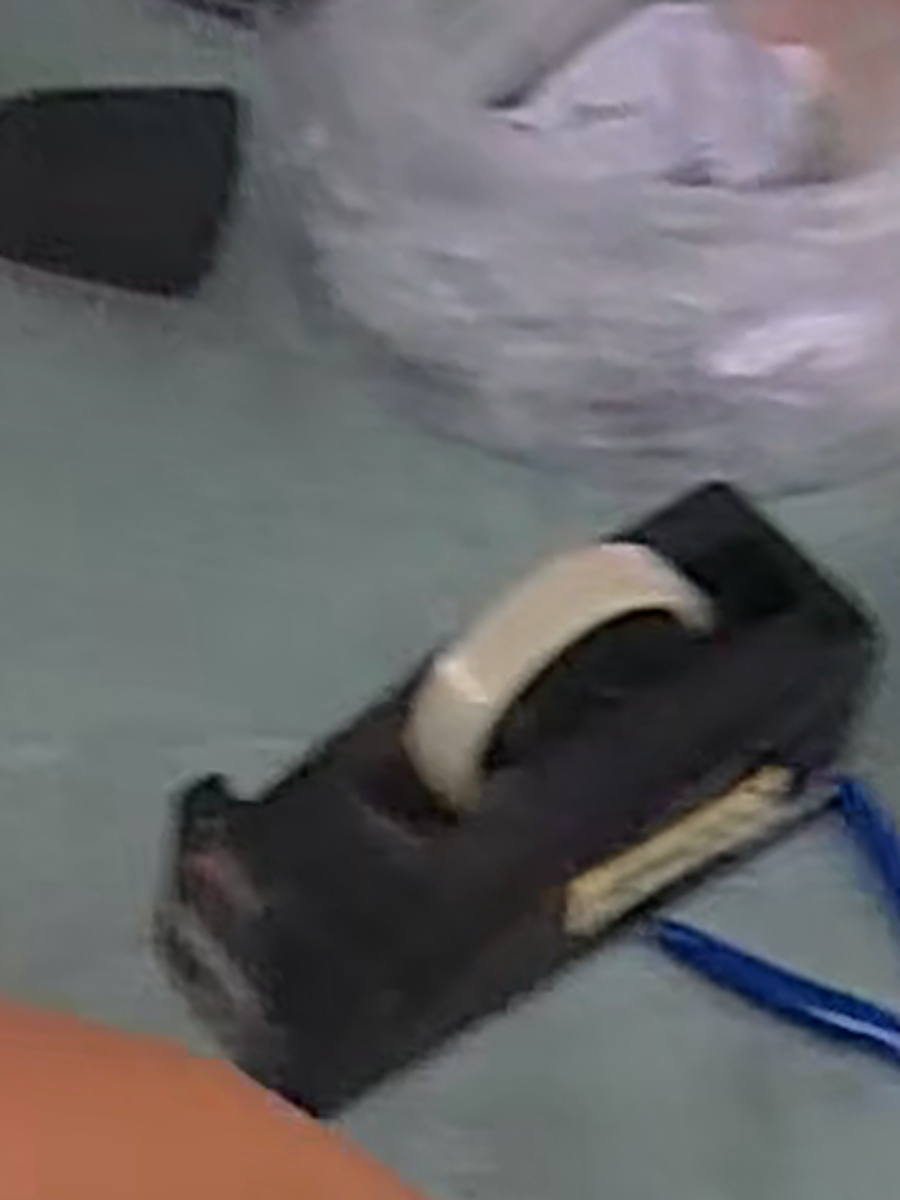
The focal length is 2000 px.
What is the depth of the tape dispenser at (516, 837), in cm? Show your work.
Endpoints: (192, 1011), (854, 595)
Real span: about 22.1 cm
Span in pixels = sqrt((854 - 192)^2 + (1011 - 595)^2) = 782 px
Depth = focal length * real span / span in pixels = 2000 * 22.1 / 782 = 56.5 cm
